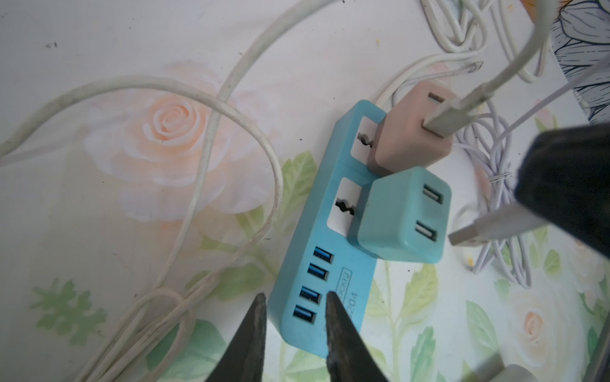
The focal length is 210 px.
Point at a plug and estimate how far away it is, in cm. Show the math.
Location: (399, 228)
Edge pixels: (393, 260), (406, 170)
Apparent size = sqrt((406 - 393)^2 + (260 - 170)^2) = 91 px
Actual size ≈ 4.4 cm
Distance = focal length * actual size / apparent size = 210 * 4.4 / 91 = 10.2 cm
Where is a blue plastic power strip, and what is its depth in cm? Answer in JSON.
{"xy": [322, 265], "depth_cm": 12.4}
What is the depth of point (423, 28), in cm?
25.8
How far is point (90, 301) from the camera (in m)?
0.11
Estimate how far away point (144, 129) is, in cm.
13.8
